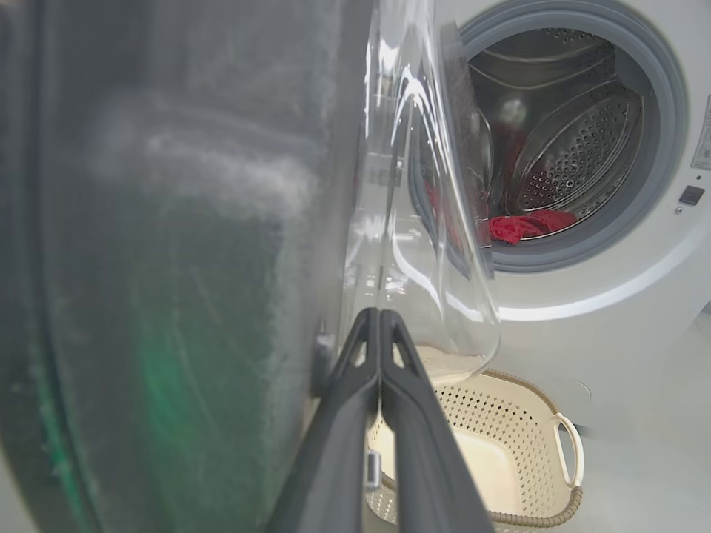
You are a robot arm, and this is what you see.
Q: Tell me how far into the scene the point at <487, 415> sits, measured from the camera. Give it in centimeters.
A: 57.8 centimeters
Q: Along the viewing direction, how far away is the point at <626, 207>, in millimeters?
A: 421 millimeters
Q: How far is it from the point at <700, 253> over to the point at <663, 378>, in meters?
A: 0.556 meters
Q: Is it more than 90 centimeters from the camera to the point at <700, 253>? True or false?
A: False
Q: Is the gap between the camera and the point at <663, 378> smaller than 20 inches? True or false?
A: False
